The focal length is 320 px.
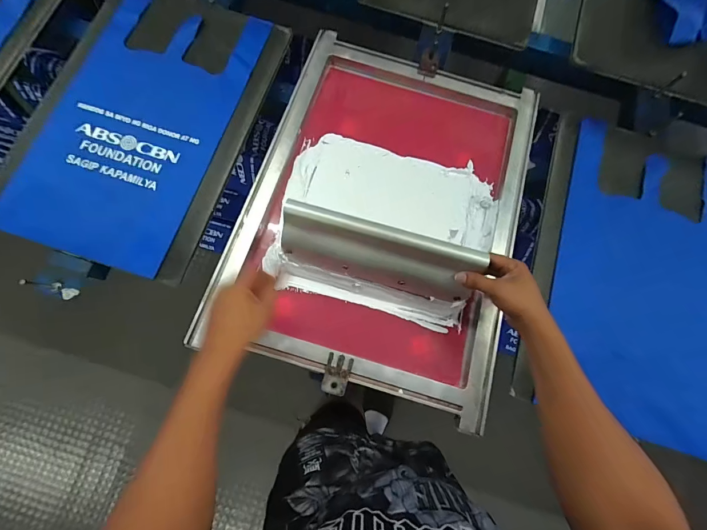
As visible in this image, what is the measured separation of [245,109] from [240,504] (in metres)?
1.335

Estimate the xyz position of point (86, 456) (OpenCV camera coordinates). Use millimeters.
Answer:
(-1034, 742, 1245)

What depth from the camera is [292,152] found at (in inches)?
23.92

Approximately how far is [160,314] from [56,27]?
3.494 ft

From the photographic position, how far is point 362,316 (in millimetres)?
561

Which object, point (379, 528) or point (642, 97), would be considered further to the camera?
point (642, 97)

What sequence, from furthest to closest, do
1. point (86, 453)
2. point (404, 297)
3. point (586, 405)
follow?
point (86, 453), point (404, 297), point (586, 405)

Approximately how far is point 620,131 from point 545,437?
72.9 centimetres

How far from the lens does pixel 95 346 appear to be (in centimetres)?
137.5

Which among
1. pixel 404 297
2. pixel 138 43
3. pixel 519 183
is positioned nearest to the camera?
pixel 404 297

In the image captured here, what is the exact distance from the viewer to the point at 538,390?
414 mm

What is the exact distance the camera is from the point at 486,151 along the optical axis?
0.639m

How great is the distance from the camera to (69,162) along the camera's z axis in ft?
1.989

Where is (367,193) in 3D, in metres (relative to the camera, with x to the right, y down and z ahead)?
(0.027, -0.137, 0.622)

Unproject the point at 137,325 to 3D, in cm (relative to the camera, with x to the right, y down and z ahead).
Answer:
(-96.0, 26.8, 143.1)

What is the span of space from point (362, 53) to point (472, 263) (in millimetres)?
496

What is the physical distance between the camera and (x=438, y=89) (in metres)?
0.658

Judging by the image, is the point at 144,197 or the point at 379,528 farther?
the point at 144,197

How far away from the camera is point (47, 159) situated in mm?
600

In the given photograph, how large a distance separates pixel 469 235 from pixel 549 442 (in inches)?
13.59

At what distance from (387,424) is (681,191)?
1.114 meters

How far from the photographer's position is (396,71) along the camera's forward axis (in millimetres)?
664

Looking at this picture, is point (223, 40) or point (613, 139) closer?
point (223, 40)
